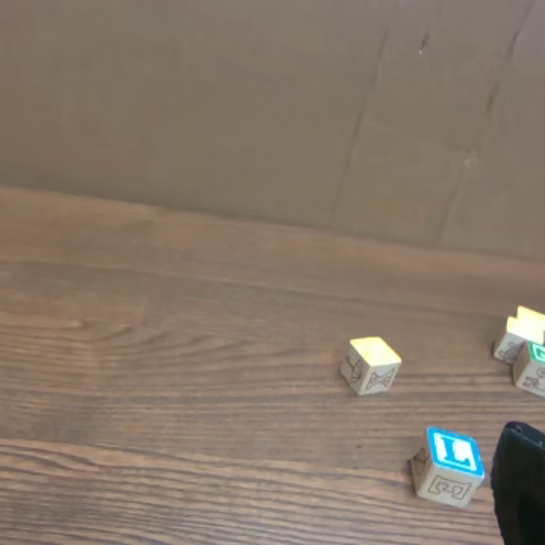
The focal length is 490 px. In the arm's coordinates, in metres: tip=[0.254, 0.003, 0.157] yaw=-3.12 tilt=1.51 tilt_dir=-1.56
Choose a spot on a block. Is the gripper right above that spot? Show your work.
Block: at (445, 464)
Where the gripper would land: below the image
Error right in the image ~ 0.154 m
Error up in the image ~ 0.129 m
Image right, in the arm's axes = (cos(yaw), sin(yaw)) = (cos(-3.12), sin(-3.12)) = (-1.000, -0.022)
Image up, in the arm's axes = (-sin(yaw), cos(yaw)) = (0.022, -1.000)
Move = error right * image right + error up * image up = 0.154 * (-1.000, -0.022) + 0.129 * (0.022, -1.000) = (-0.151, -0.132) m
Target = tip + move = (0.254, 0.003) + (-0.151, -0.132) = (0.103, -0.129) m
Distance to move = sqrt((-0.151)**2 + (-0.132)**2) = 0.201 m
Lined up (within 0.02 m)? 0.201 >= 0.02, so no
